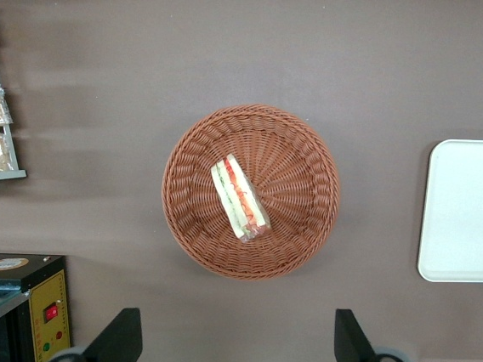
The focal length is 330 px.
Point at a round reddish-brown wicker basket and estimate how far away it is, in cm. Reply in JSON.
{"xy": [305, 171], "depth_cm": 58.0}
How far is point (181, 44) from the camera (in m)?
0.553
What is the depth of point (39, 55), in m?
0.553
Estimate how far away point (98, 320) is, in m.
0.642
